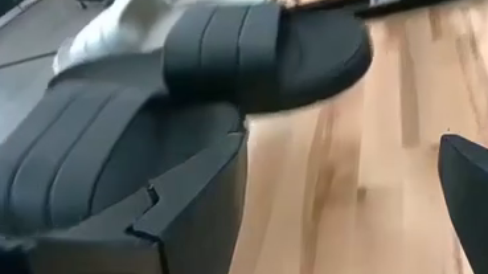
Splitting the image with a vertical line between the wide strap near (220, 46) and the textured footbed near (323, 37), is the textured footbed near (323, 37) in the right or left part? right
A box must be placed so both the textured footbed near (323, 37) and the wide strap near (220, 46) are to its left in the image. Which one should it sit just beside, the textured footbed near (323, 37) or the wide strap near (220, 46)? the textured footbed
